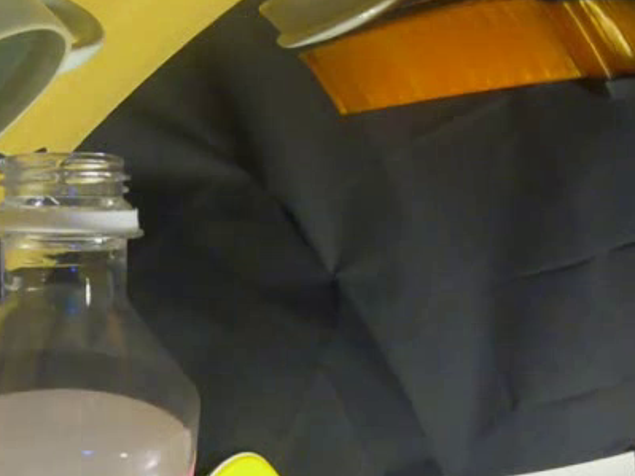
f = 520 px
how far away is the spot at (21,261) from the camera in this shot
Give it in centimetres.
About 8.4 centimetres
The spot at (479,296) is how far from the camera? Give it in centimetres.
About 88.3 centimetres
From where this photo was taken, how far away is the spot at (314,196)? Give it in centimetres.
About 74.7 centimetres
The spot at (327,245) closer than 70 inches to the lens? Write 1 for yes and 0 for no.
1
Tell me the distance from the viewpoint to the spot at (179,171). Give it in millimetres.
About 652 millimetres
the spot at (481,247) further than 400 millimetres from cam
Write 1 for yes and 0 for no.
1
